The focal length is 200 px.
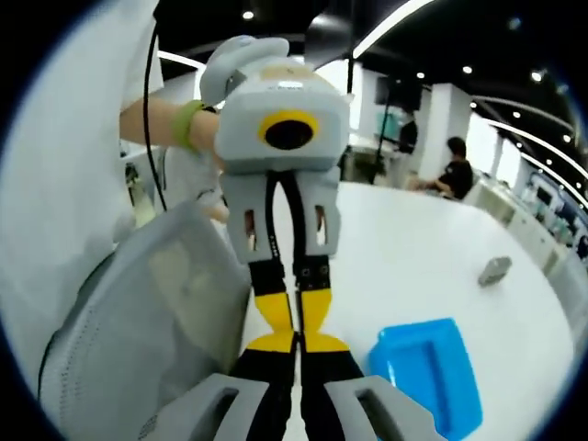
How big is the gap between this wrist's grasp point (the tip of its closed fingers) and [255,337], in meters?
0.131

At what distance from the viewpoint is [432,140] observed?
283.0 centimetres

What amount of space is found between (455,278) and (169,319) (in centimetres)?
50.9

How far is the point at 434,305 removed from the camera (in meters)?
0.263

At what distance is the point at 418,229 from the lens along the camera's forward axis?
47.3 centimetres

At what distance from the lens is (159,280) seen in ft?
0.556

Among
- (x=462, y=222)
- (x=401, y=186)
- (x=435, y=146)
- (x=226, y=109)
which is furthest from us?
(x=435, y=146)

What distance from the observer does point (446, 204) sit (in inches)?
26.61

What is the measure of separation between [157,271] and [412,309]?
360mm

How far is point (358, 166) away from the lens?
2.409 metres

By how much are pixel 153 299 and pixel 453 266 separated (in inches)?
21.83

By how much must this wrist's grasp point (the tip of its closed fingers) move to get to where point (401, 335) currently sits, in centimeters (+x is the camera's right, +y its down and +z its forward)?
(12.2, 5.9, 6.0)

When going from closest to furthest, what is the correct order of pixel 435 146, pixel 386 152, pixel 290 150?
pixel 290 150 < pixel 386 152 < pixel 435 146

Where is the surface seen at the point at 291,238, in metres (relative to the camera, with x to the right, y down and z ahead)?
(-0.010, 0.007, 0.401)

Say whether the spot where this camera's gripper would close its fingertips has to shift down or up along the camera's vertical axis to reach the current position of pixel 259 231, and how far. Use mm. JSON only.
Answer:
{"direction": "up", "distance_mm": 64}

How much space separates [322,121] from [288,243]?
0.320m

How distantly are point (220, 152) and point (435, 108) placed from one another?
4.351 m

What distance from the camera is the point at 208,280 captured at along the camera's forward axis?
22.9cm

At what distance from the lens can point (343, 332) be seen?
23.4 centimetres

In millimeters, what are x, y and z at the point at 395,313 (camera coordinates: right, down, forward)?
(153, 122, 255)

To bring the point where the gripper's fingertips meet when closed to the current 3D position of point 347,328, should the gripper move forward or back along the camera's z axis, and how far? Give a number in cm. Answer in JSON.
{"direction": "forward", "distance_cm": 11.3}

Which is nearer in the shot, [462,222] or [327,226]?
[327,226]

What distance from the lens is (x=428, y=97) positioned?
2.745m

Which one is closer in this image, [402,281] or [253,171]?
[253,171]

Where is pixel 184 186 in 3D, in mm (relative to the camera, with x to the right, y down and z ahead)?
(-526, -229, 781)

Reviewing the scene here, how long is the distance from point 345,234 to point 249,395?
405 mm
